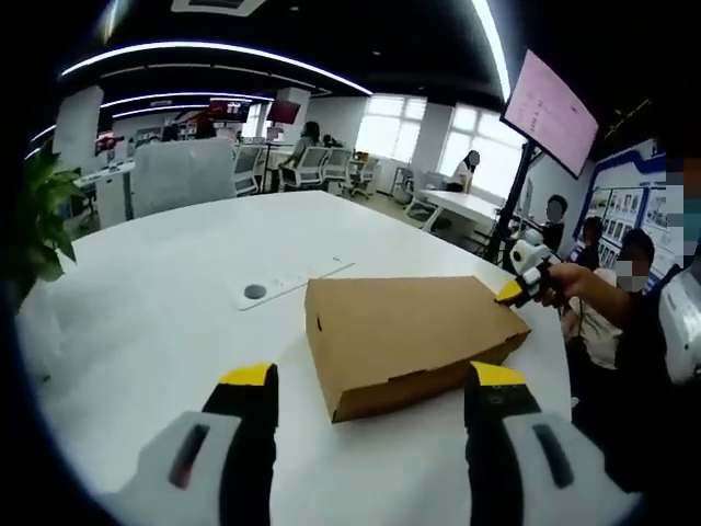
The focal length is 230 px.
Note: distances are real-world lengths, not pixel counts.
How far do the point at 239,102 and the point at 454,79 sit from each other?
3573 millimetres

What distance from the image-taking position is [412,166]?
4829 millimetres

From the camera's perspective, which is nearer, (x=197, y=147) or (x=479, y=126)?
(x=197, y=147)

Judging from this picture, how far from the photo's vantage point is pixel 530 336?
1.376ft

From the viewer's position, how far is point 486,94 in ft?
9.89

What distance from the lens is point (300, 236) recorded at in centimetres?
59.9

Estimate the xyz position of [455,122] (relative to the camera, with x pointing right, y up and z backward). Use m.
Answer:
(1.927, 3.118, -4.052)

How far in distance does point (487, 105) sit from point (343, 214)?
15.813 feet

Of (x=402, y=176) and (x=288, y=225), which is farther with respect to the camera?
(x=402, y=176)

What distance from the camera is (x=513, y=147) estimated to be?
3.53 metres

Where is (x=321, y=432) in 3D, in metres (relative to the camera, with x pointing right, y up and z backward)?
(-0.047, -0.175, -0.194)

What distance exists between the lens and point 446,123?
4138mm

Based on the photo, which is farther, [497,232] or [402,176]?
[402,176]

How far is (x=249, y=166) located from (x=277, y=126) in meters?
1.33

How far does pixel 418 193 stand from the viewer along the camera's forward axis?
2494mm

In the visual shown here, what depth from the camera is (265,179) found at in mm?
3377

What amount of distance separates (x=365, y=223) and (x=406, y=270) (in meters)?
0.32

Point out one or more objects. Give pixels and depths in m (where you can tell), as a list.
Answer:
- white bench [153,307]
- box [411,334]: 0.233 m
